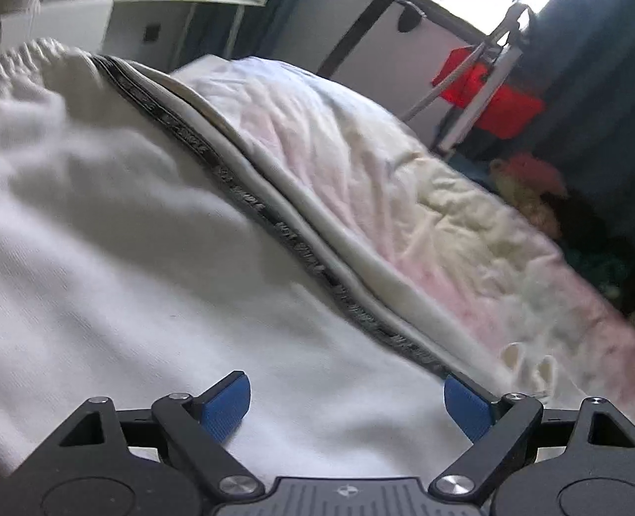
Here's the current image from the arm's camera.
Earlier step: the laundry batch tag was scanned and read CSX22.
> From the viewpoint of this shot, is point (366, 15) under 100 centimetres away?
Yes.
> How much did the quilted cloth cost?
The photo can't show what it cost.
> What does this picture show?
A gripper with blue pads is in front of a white piece of fabric with a dark lettered strip, with a pale multicoloured quilted cloth behind it and a metal frame and a red item in the background.
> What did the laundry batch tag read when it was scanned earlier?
It read CSX22.
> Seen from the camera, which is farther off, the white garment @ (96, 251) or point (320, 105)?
point (320, 105)
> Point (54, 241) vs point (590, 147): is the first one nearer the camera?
Yes.
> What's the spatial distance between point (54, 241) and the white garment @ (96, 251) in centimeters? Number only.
2.5
